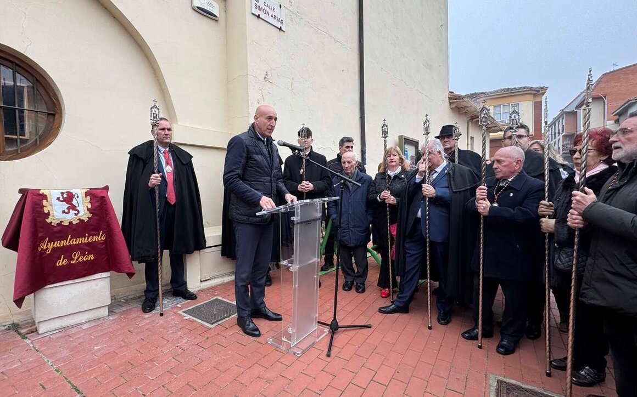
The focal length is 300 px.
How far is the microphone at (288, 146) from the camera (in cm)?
277.9
